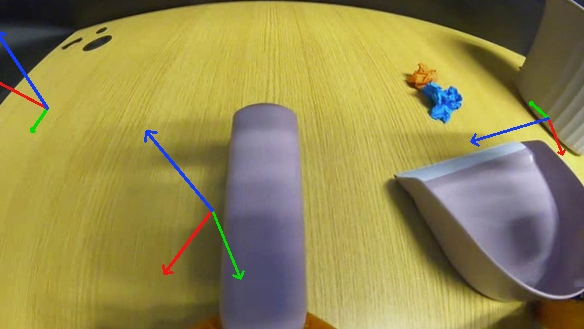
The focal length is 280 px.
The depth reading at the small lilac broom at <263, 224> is 11 cm.
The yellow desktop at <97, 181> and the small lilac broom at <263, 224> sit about 15 cm from each other.
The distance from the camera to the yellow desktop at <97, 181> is 17 cm.
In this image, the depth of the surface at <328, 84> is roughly 26 cm.
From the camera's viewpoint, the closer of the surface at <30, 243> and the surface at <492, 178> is the surface at <30, 243>.
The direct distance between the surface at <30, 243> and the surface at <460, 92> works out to 47 cm.
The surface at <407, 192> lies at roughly 19 cm from the camera.
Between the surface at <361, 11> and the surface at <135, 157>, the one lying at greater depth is the surface at <361, 11>.
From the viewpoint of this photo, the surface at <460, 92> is 28 cm away.
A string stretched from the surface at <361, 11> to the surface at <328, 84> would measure 29 cm.
